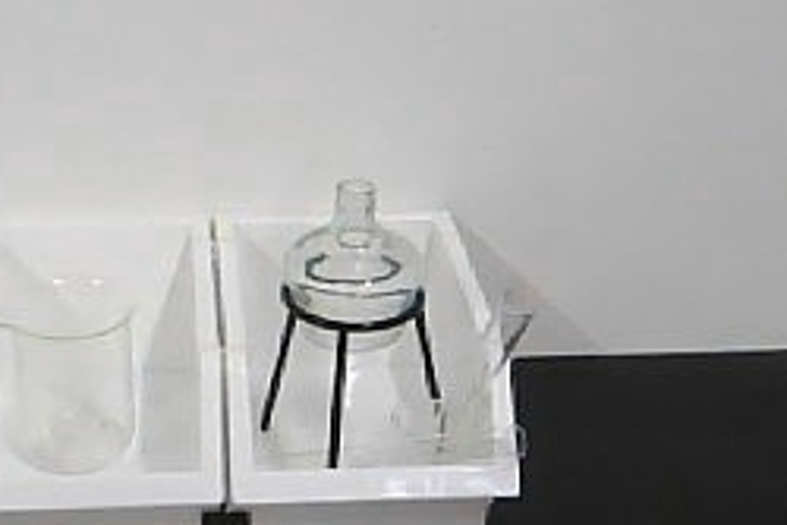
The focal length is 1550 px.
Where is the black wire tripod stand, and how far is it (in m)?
(347, 322), 0.868 m
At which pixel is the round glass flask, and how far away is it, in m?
(360, 290), 0.902 m
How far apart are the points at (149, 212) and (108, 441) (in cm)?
15.1
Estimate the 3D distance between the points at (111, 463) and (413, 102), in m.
0.295
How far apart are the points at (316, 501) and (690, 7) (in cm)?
39.7
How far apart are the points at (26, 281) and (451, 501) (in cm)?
32.5
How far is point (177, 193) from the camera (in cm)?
99.8
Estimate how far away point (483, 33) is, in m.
0.960
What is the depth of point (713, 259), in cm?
103.6
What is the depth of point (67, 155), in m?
0.980
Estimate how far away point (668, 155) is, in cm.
100.4
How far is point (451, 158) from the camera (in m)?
0.993
